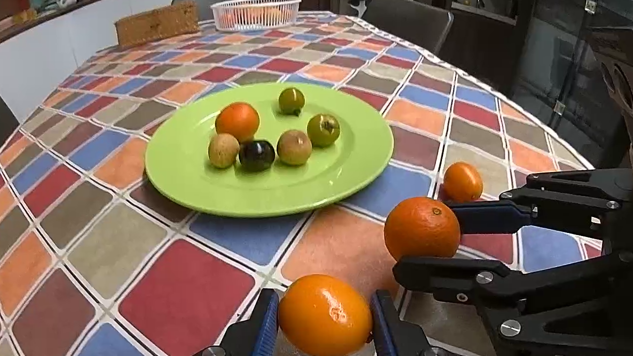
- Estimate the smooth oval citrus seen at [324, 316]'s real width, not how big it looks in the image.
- Just about 3.7 cm.
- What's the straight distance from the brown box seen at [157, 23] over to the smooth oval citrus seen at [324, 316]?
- About 95.8 cm, straight-line.
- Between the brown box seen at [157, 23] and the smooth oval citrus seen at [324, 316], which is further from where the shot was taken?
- The brown box is the more distant one.
